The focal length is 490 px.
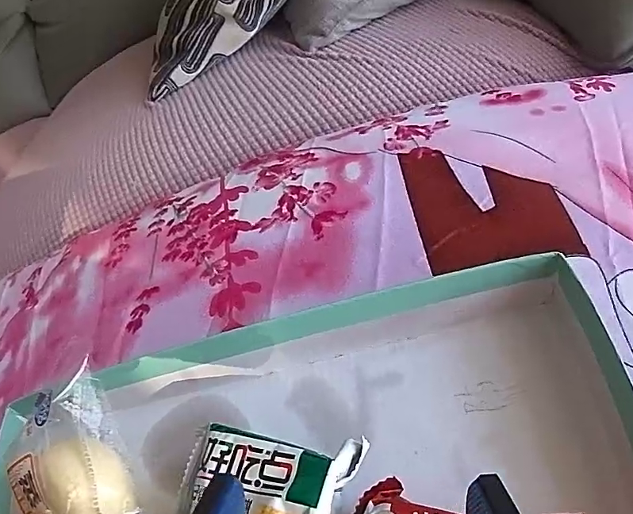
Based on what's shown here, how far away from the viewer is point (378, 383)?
19.8cm

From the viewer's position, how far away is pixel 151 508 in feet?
0.62

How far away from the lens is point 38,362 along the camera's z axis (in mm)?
284

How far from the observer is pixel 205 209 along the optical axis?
0.32m

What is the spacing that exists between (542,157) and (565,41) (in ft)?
0.64

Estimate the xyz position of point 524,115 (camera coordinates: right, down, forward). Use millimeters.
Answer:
(133, -99, 294)

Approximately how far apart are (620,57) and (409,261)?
11.09 inches

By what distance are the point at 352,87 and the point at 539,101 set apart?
14.9cm

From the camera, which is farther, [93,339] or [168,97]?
[168,97]

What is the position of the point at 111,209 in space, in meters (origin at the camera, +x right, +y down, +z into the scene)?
(-0.180, -0.048, 0.406)

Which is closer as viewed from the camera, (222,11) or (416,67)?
(416,67)

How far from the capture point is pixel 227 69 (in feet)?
1.50

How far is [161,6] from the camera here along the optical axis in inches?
30.01

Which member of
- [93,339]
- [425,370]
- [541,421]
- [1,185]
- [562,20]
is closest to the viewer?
[541,421]

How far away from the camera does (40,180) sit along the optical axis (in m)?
0.47

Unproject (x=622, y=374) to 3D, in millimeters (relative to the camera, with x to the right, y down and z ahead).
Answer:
(105, 36, 141)

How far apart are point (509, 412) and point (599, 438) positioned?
0.123 feet

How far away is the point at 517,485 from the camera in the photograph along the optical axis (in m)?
0.15

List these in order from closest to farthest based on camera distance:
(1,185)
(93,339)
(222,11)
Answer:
(93,339)
(222,11)
(1,185)

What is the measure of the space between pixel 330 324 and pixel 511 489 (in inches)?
3.88

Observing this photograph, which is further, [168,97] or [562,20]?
[168,97]

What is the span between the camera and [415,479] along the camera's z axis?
16.5cm

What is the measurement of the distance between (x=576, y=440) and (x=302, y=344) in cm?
12.0
